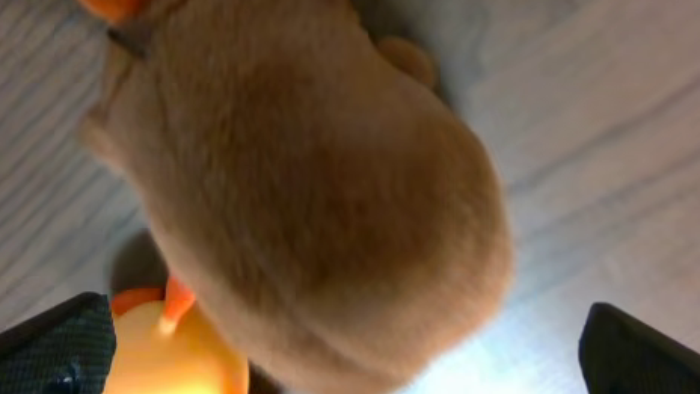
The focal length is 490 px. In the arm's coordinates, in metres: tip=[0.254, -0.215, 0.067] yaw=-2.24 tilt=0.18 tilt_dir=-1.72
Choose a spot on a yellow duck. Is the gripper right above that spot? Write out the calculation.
Yellow duck: at (178, 382)
Spot straight below the gripper: (337, 335)
Error right in the picture ~ -0.042 m
Error up in the picture ~ -0.048 m
Picture right, in the arm's axes = (cos(yaw), sin(yaw)) = (cos(-2.24), sin(-2.24)) = (-0.620, -0.784)
Picture up, in the arm's axes = (-sin(yaw), cos(yaw)) = (0.784, -0.620)
Move = error right * picture right + error up * picture up = -0.042 * (-0.620, -0.784) + (-0.048) * (0.784, -0.620) = (-0.012, 0.063) m
Goal = tip + move = (0.254, -0.215) + (-0.012, 0.063) = (0.242, -0.152) m
Distance to move = sqrt((-0.012)**2 + 0.063**2) = 0.064 m
Lined up (within 0.02 m)? 0.064 >= 0.02, so no
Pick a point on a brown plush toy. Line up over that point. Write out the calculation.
Brown plush toy: at (281, 138)
Spot straight below the gripper: (337, 335)
Error right in the picture ~ -0.009 m
Error up in the picture ~ 0.036 m
Picture right, in the arm's axes = (cos(yaw), sin(yaw)) = (cos(-2.24), sin(-2.24)) = (-0.620, -0.784)
Picture up, in the arm's axes = (-sin(yaw), cos(yaw)) = (0.784, -0.620)
Move = error right * picture right + error up * picture up = -0.009 * (-0.620, -0.784) + 0.036 * (0.784, -0.620) = (0.034, -0.015) m
Goal = tip + move = (0.254, -0.215) + (0.034, -0.015) = (0.288, -0.230) m
Distance to move = sqrt(0.034**2 + (-0.015)**2) = 0.037 m
Lined up before moving (within 0.02 m)? 0.037 >= 0.02, so no
